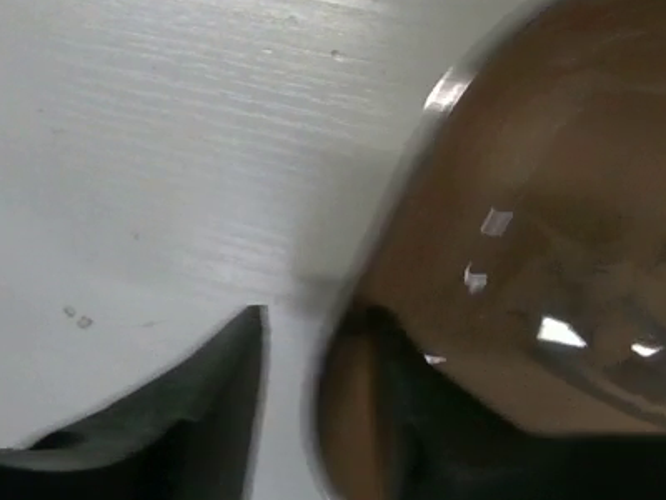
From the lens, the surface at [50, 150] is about 0.17 metres away.
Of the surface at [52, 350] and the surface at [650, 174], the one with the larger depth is the surface at [52, 350].
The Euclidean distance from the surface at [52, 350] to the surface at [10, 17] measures 0.09 metres.
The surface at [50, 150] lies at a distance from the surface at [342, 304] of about 0.09 metres.
